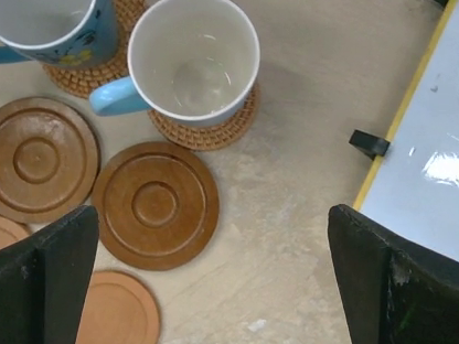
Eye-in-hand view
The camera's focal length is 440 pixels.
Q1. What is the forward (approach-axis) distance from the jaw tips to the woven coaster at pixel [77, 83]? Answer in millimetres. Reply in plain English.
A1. Along the gripper's pointing direction, the woven coaster at pixel [77, 83] lies ahead of the fingertips by 212 millimetres.

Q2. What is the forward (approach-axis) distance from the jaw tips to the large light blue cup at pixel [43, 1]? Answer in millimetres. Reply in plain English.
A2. Along the gripper's pointing direction, the large light blue cup at pixel [43, 1] lies ahead of the fingertips by 231 millimetres.

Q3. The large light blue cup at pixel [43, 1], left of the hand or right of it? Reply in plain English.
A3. From the hand's current position, the large light blue cup at pixel [43, 1] is to the left.

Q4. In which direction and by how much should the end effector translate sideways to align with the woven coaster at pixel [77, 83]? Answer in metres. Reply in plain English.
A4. To line the gripper up with the woven coaster at pixel [77, 83], it needs to move 0.119 metres left.

